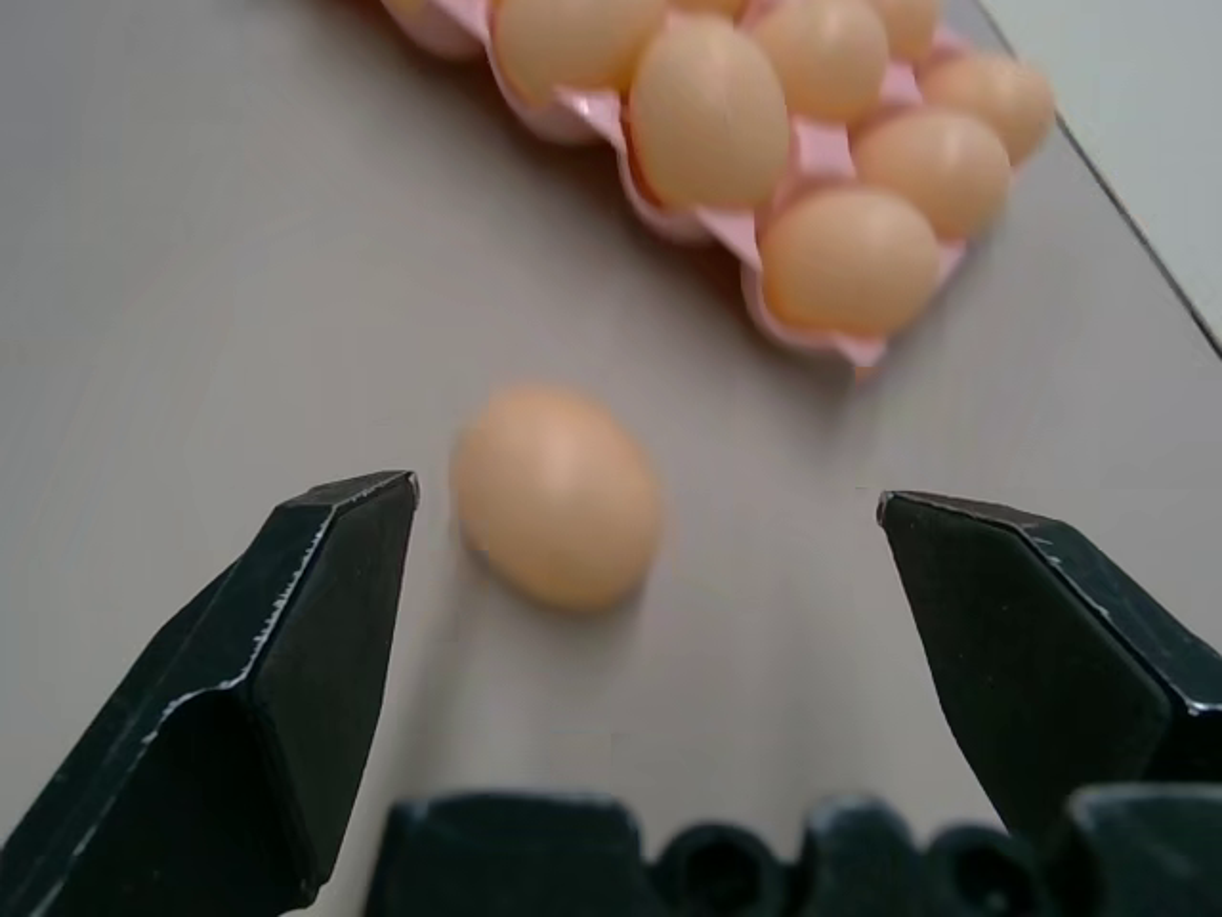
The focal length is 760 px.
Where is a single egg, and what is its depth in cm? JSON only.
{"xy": [558, 495], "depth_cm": 13.8}
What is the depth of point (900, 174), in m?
0.202
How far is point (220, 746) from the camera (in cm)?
5.7
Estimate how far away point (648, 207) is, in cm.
19.4
